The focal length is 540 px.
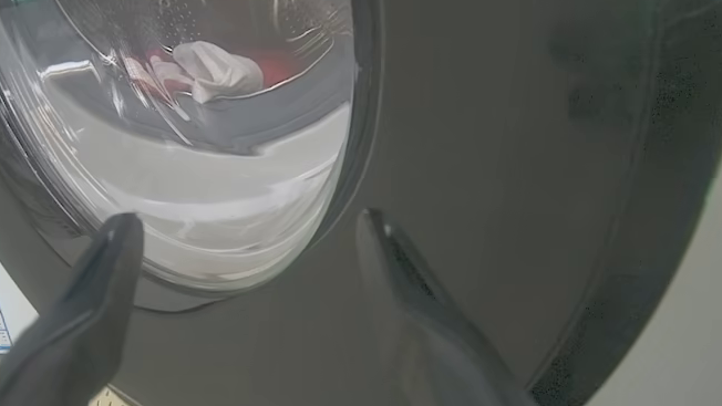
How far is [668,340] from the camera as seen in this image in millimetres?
842

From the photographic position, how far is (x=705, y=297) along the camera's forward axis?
93.4 centimetres

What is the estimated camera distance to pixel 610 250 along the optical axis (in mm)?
138

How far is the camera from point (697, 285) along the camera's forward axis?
0.953 meters

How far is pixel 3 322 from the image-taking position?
0.545 meters
